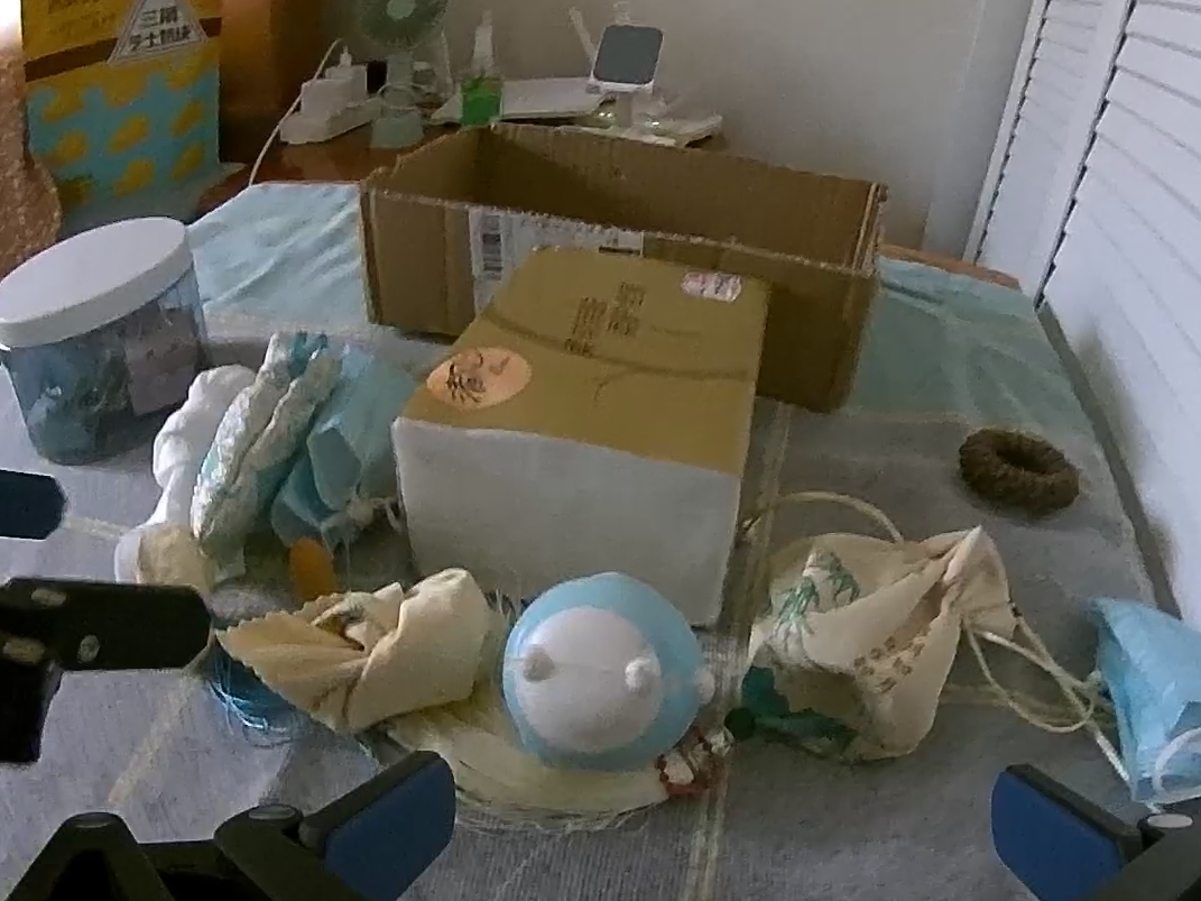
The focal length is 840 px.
The distance from the blue-white round toy located at <601, 676> to the cardboard box located at <576, 438> is 6.5 centimeters.
The real-world width of the blue-white round toy located at <601, 676> is close to 4.4 centimeters.
Measured from the camera, the cardboard box located at <576, 438> is 20.6 centimeters away.
The blue-white round toy located at <601, 676> lies at roughly 17.3 centimeters from the camera.
